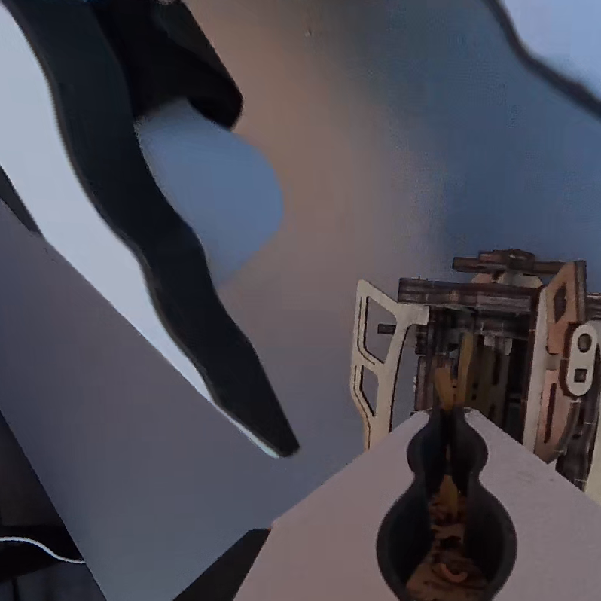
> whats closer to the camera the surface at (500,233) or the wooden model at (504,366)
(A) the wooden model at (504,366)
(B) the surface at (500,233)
A
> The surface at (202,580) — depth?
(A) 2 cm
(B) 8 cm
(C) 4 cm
B
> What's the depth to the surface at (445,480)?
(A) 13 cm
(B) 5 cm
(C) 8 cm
A
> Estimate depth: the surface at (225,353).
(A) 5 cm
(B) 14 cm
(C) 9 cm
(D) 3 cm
B
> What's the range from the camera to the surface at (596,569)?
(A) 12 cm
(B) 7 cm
B
